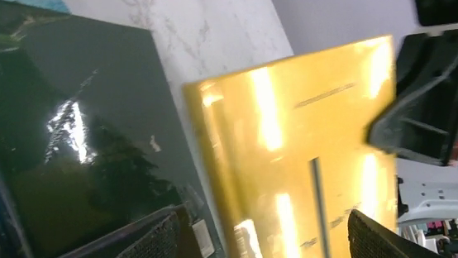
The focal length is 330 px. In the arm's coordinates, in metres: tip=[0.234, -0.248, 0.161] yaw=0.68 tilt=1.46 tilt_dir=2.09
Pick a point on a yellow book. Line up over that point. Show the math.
Yellow book: pixel (281, 125)
Spot straight below the gripper: (241, 221)
Error right in the picture ≈ -0.004 m
Error up in the picture ≈ 0.043 m
Picture right, in the arm's axes = (cos(yaw), sin(yaw)) = (cos(0.68), sin(0.68)) = (0.778, 0.629)
Picture up, in the arm's axes = (-sin(yaw), cos(yaw)) = (-0.629, 0.778)
Move = error right × picture right + error up × picture up = -0.004 × (0.778, 0.629) + 0.043 × (-0.629, 0.778) = (-0.030, 0.031) m
Goal = tip + move = (0.234, -0.248) + (-0.030, 0.031) = (0.204, -0.217) m
Distance to move = √((-0.030)² + 0.031²) = 0.043 m
Lined up to begin with (within 0.02 m)? 0.043 ≥ 0.02, so no
